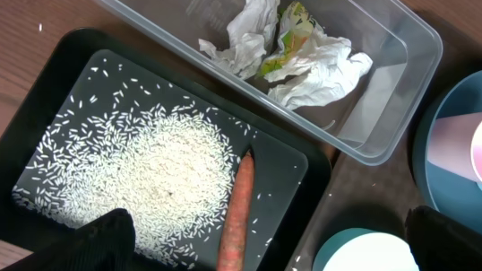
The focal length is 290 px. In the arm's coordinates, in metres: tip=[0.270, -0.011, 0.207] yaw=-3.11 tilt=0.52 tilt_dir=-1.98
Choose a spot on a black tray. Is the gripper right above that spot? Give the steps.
Black tray: pixel (12, 223)
Spot straight below the gripper: (218, 154)
Error right in the picture ≈ -0.181 m
Error up in the picture ≈ -0.059 m
Picture right, in the arm's axes = (cos(yaw), sin(yaw)) = (cos(-3.11), sin(-3.11)) = (-1.000, -0.032)
Picture up, in the arm's axes = (-sin(yaw), cos(yaw)) = (0.032, -1.000)
Move = error right * picture right + error up * picture up = -0.181 * (-1.000, -0.032) + (-0.059) * (0.032, -1.000) = (0.179, 0.065) m
New position = tip + move = (0.270, -0.011) + (0.179, 0.065) = (0.449, 0.054) m
Distance to move = sqrt(0.179^2 + 0.065^2) = 0.190 m
Lined up (within 0.02 m)? 0.190 >= 0.02, so no
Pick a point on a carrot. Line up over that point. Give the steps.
Carrot: pixel (233, 240)
Spot straight below the gripper: (218, 154)
Error right in the picture ≈ 0.013 m
Error up in the picture ≈ -0.083 m
Picture right, in the arm's axes = (cos(yaw), sin(yaw)) = (cos(-3.11), sin(-3.11)) = (-1.000, -0.032)
Picture up, in the arm's axes = (-sin(yaw), cos(yaw)) = (0.032, -1.000)
Move = error right * picture right + error up * picture up = 0.013 * (-1.000, -0.032) + (-0.083) * (0.032, -1.000) = (-0.016, 0.083) m
New position = tip + move = (0.270, -0.011) + (-0.016, 0.083) = (0.254, 0.072) m
Distance to move = sqrt((-0.016)^2 + 0.083^2) = 0.085 m
Lined up before moving (within 0.02 m)? 0.085 >= 0.02, so no
